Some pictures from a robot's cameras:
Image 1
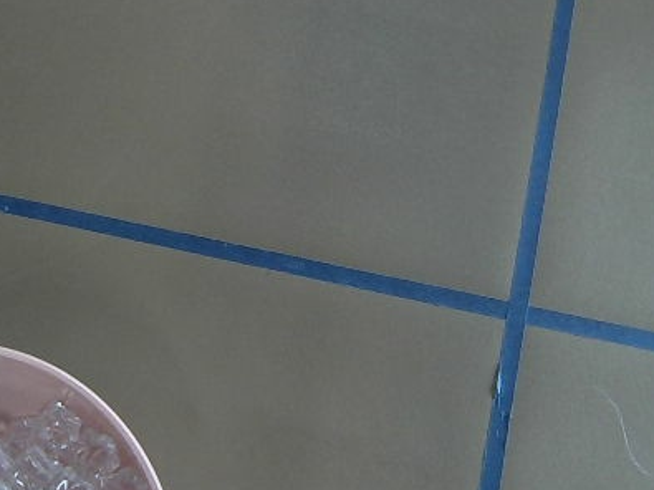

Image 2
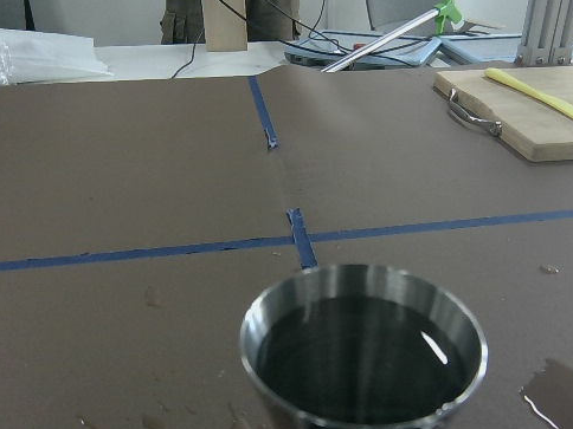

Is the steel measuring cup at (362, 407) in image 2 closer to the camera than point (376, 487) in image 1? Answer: yes
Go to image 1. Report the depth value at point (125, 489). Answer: about 35.4cm
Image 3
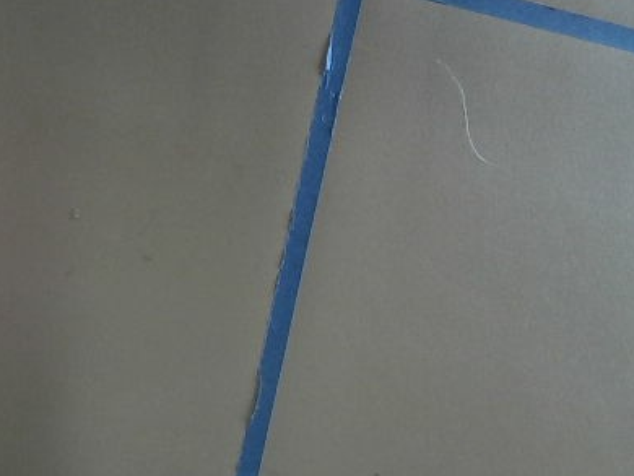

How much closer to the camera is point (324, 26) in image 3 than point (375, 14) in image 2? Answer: 182.6cm
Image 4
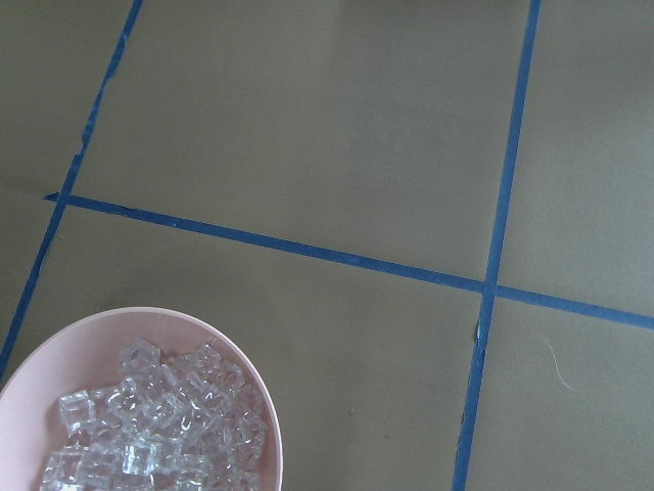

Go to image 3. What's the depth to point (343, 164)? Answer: about 32.7cm
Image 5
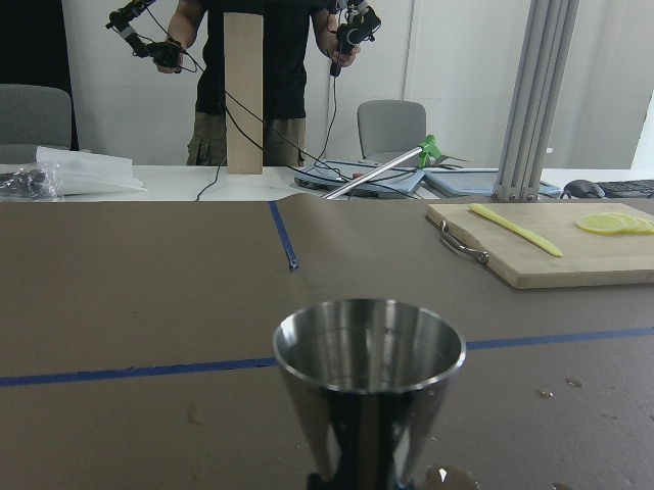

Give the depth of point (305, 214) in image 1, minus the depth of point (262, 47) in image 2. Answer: -88.0cm
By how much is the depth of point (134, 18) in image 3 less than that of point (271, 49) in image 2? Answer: 99.2cm
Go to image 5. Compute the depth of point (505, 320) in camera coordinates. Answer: about 41.6cm
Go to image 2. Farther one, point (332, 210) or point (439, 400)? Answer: point (332, 210)
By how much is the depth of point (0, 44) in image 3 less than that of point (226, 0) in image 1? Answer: 15.9cm
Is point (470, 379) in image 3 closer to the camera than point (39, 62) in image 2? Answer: yes
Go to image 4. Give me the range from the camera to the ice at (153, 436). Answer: about 35.0cm
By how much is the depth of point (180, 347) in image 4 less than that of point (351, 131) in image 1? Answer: 6.9cm
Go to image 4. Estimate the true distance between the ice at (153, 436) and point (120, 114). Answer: about 30.4cm
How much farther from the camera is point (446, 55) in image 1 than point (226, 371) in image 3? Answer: 12.1cm
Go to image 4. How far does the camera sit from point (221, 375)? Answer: about 36.6cm
